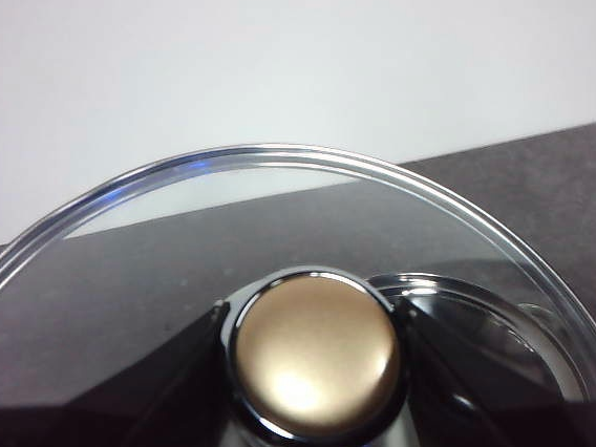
Operator: Next: the spot at (476, 148) or the spot at (239, 392), which is closer to the camera?
[a] the spot at (239, 392)
[b] the spot at (476, 148)
Robot: a
Operator: From the camera's point of view, which is nearer: the spot at (226, 233) or the spot at (358, 300)?
[a] the spot at (226, 233)
[b] the spot at (358, 300)
Robot: b
Operator: Find the distance between the spot at (369, 65) and the camera.
[a] 1552 mm
[b] 2944 mm
[c] 818 mm
Robot: c
Operator: Compare the spot at (588, 20) with the spot at (83, 335): which one is closer to the camera?
[a] the spot at (83, 335)
[b] the spot at (588, 20)
Robot: a
Operator: Checking: how far is the spot at (239, 392) from the spot at (83, 335)?
[a] 1225 mm
[b] 610 mm
Robot: b
